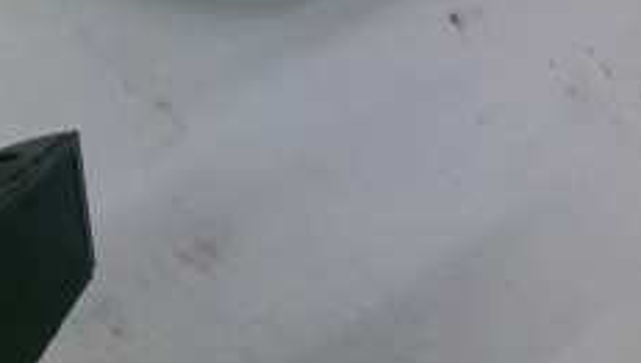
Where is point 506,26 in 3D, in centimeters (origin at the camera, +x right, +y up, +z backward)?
(7.1, 6.0, -22.7)

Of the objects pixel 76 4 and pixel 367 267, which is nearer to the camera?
pixel 367 267

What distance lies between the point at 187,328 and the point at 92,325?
2.8 centimetres

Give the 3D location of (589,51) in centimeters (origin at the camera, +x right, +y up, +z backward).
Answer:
(10.2, 5.0, -22.5)

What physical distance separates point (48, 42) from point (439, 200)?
5.94 inches

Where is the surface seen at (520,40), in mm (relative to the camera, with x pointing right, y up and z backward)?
(76, 54, -225)

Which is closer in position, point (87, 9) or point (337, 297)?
point (337, 297)

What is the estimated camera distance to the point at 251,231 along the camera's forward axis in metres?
0.19

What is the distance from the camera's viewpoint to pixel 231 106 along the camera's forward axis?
0.21 metres

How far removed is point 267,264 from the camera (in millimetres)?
190

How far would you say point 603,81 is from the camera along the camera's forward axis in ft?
0.72

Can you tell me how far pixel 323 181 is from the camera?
0.20 m

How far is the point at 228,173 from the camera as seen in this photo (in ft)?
0.66

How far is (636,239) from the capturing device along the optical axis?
0.20 meters

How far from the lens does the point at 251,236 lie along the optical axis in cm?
19.2

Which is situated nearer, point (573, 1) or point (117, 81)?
point (117, 81)

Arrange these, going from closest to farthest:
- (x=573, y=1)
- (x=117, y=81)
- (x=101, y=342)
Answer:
(x=101, y=342)
(x=117, y=81)
(x=573, y=1)

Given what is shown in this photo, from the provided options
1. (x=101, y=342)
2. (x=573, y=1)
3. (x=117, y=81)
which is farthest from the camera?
(x=573, y=1)

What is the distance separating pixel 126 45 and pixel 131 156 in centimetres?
4.5

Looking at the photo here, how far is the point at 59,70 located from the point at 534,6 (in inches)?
7.10

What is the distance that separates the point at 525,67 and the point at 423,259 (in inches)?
3.32

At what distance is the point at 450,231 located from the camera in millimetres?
196

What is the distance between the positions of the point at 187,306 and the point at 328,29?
11.1 cm
